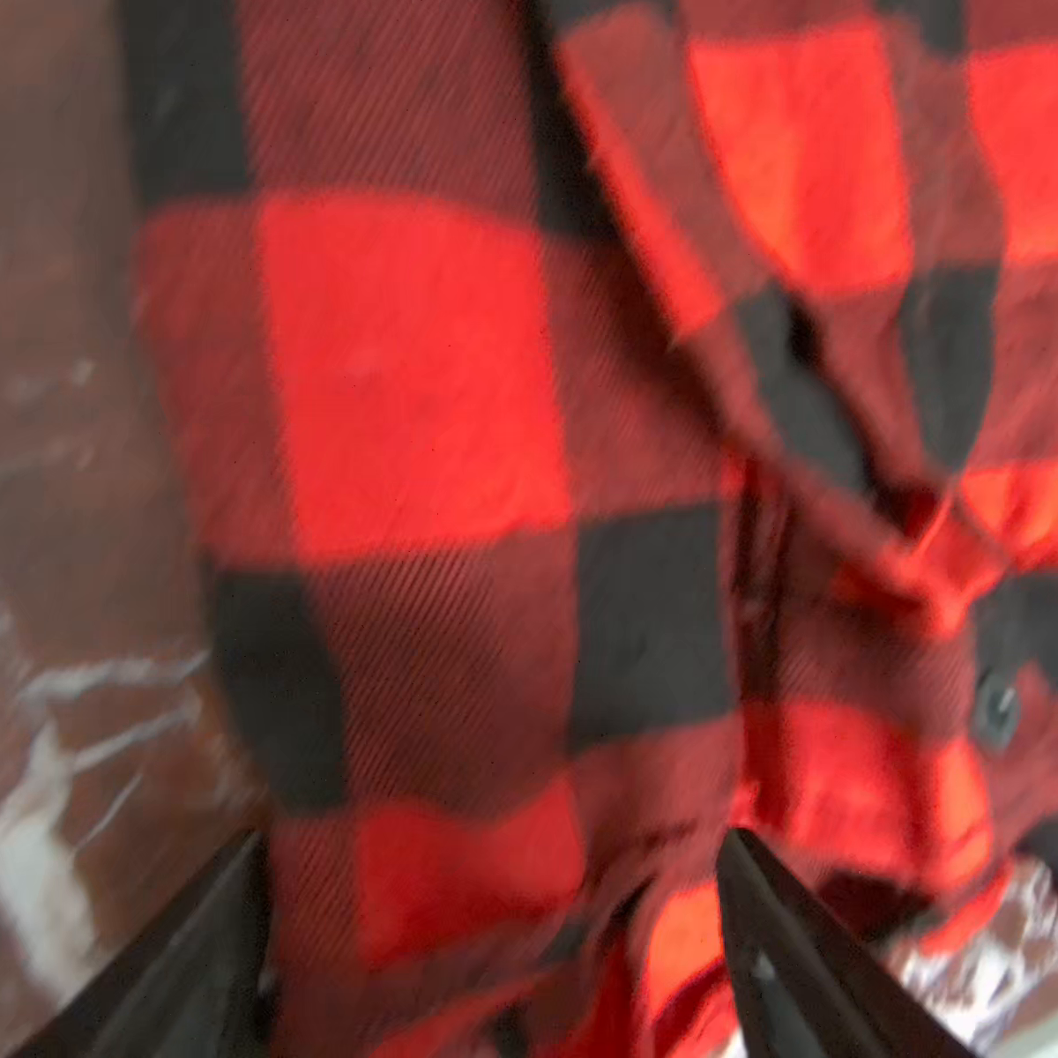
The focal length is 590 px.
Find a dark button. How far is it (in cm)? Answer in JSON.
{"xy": [998, 707], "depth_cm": 10.2}
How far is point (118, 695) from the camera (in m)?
0.088
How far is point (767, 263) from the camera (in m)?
0.088
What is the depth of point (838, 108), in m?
0.091
